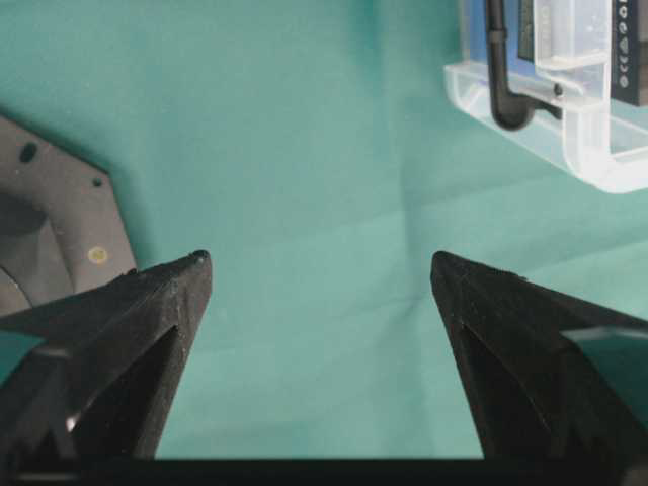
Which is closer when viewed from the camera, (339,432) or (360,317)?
(360,317)

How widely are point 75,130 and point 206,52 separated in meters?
0.09

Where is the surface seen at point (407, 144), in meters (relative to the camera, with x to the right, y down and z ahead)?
(0.062, -0.061, 0.421)

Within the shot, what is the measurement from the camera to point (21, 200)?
38.2cm

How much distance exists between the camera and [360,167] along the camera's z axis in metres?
0.42

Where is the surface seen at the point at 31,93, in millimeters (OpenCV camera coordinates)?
(-160, -82, 365)

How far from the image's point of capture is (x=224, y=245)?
0.42 m

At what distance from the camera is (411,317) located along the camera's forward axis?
473mm

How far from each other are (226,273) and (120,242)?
0.238ft

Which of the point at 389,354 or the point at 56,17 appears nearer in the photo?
the point at 56,17

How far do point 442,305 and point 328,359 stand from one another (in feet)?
1.07

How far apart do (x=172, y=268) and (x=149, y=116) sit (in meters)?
0.26

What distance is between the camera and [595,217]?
47.3cm

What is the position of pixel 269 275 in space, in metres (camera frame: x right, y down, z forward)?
(-0.029, 0.026, 0.438)

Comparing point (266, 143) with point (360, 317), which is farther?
point (360, 317)

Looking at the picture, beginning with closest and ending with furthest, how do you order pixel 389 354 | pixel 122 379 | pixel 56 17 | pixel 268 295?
pixel 122 379 → pixel 56 17 → pixel 268 295 → pixel 389 354

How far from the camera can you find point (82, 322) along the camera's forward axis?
109mm

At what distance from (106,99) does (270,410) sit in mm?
252

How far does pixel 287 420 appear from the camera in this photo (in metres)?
0.49

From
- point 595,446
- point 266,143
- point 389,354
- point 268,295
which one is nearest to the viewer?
point 595,446

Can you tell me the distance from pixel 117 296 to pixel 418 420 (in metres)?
0.43

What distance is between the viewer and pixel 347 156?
41.6cm

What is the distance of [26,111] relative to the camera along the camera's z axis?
14.49 inches
